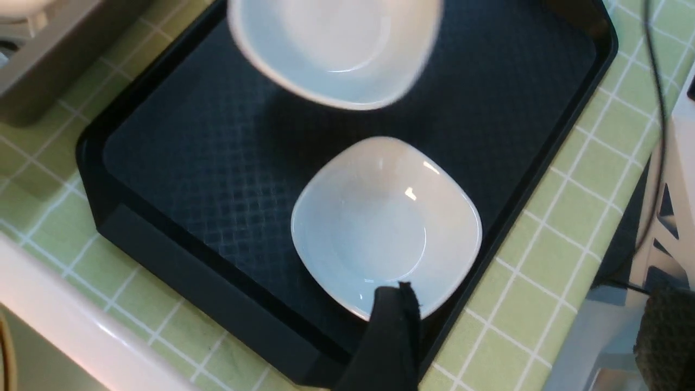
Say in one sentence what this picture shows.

Two pale, glossy bowls with rounded-square rims are seen over a black tray on a green checked surface.

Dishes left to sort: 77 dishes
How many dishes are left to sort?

77 dishes

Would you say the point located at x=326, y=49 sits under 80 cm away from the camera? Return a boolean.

true

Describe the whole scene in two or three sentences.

A black tray with a textured base sits on a green surface with a white grid pattern, with one pale bowl near its middle and another, slightly blurry, at the top of the view. Dark gripper fingers show at the bottom and right edges. A grey-brown container is at the upper left, and a dark cable runs down the right side.

